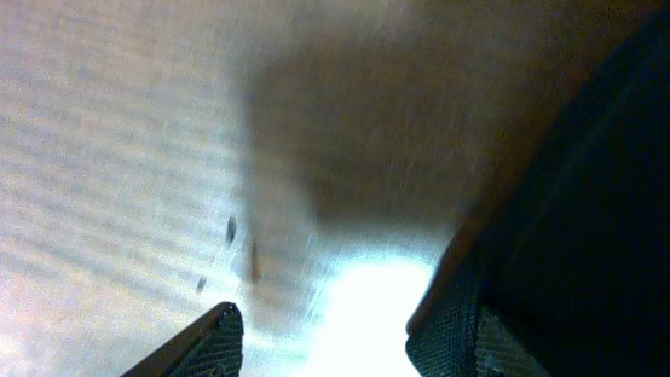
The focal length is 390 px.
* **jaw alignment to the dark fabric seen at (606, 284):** 6.2cm right / 1.0cm up.
